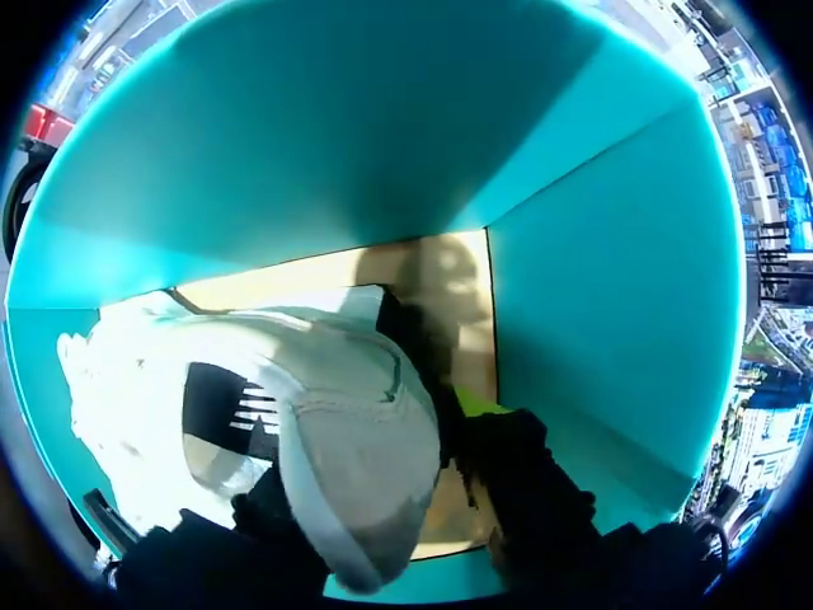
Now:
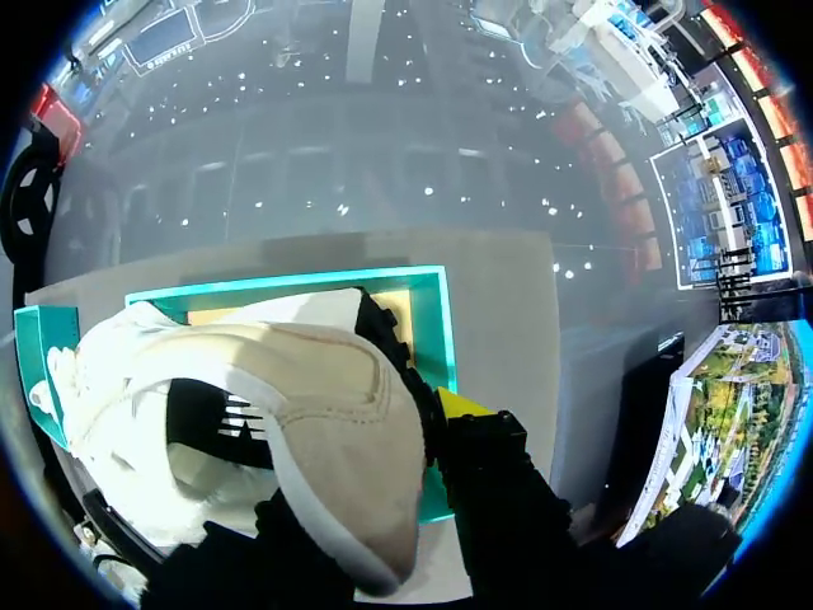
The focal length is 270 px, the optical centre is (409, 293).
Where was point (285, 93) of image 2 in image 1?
out of view
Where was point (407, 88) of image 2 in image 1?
out of view
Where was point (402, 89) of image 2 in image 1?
out of view
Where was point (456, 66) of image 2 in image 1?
out of view
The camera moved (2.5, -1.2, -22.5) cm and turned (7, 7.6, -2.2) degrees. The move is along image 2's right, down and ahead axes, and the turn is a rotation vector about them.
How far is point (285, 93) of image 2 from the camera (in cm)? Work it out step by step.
In image 1: out of view, so can't triangulate
Depth by eye ≈ 36.8 cm
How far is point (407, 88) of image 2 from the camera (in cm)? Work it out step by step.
In image 1: out of view, so can't triangulate
Depth by eye ≈ 41.9 cm
